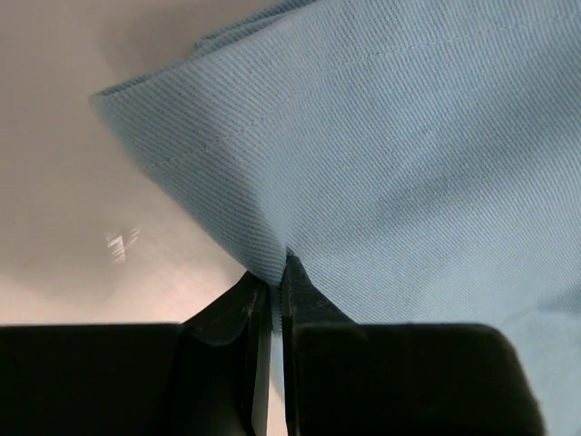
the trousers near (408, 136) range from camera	0.132 m
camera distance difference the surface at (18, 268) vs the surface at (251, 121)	0.021 m
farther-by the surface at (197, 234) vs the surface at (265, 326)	0.039 m
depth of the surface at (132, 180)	0.120 m
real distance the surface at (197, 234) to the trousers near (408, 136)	0.089 m
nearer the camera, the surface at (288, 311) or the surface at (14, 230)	the surface at (288, 311)
